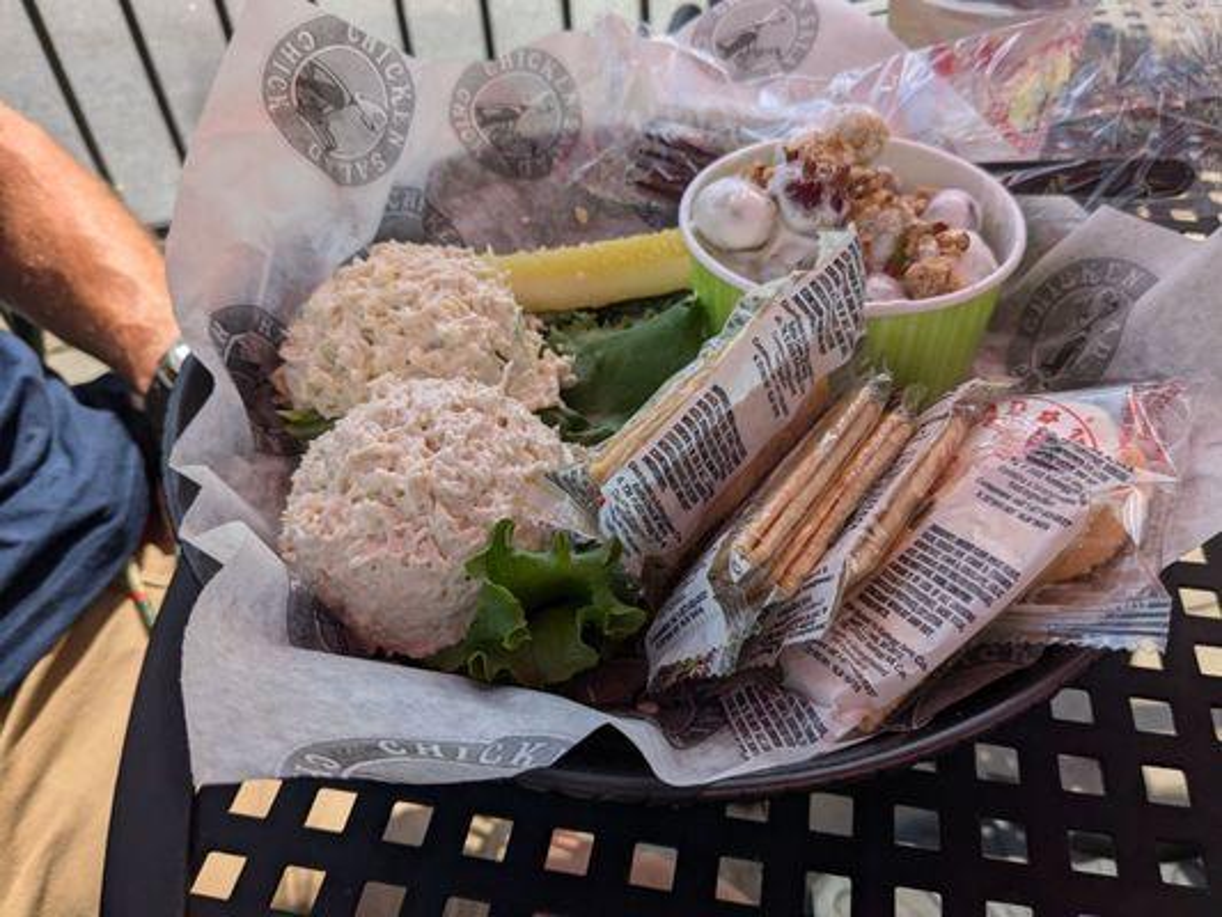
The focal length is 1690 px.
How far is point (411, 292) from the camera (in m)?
0.513
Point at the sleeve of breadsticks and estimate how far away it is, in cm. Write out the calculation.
Pixel: (727, 416)
Edge pixels: (622, 544), (860, 260)
Apparent size = √((860 − 622)² + (544 − 260)²) = 371 px
True size ≈ 9.5 cm
Distance = focal length × true size ÷ apparent size = 1690 × 9.5 ÷ 371 = 43.3 cm
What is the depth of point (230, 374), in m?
0.514
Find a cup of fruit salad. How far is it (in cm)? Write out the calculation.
Pixel: (895, 223)
Edge pixels: (693, 182), (1005, 278)
Apparent size = √((1005 − 693)² + (278 − 182)²) = 326 px
True size ≈ 10.0 cm
Distance = focal length × true size ÷ apparent size = 1690 × 10.0 ÷ 326 = 51.8 cm
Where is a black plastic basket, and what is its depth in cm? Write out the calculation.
Pixel: (627, 764)
Edge pixels: (173, 516), (1012, 716)
Apparent size = √((1012 − 173)² + (716 − 516)²) = 863 px
True size ≈ 20.9 cm
Distance = focal length × true size ÷ apparent size = 1690 × 20.9 ÷ 863 = 40.9 cm
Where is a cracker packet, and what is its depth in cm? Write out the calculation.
Pixel: (950, 576)
Edge pixels: (812, 714), (1087, 448)
Apparent size = √((1087 − 812)² + (714 − 448)²) = 383 px
True size ≈ 9.4 cm
Distance = focal length × true size ÷ apparent size = 1690 × 9.4 ÷ 383 = 41.5 cm
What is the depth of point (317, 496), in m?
0.459
